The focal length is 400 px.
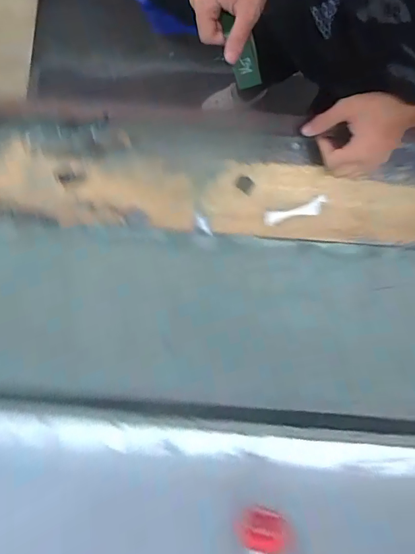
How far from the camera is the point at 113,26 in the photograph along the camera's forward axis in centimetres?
140.3

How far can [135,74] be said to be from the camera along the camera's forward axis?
4.639 ft

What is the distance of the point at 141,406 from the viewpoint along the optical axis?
0.603 meters

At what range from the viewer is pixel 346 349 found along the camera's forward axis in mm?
599

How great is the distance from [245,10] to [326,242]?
1.079 ft

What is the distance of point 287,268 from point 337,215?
10.2cm

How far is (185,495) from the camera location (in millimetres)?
493

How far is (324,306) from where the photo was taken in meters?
0.583

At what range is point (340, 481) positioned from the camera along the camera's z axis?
0.529m

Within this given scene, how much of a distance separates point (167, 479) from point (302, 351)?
221mm

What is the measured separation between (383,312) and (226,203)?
0.853ft

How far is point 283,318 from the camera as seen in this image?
0.590m

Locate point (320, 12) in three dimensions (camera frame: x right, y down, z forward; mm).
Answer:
(128, -292, 369)

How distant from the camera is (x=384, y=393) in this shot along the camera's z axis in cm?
60.4

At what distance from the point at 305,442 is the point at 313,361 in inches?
3.94

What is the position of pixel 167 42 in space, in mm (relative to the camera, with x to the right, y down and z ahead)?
(-162, -943, 1394)

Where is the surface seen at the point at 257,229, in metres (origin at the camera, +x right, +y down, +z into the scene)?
(0.072, -0.077, 0.563)

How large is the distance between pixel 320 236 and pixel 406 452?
25.2cm
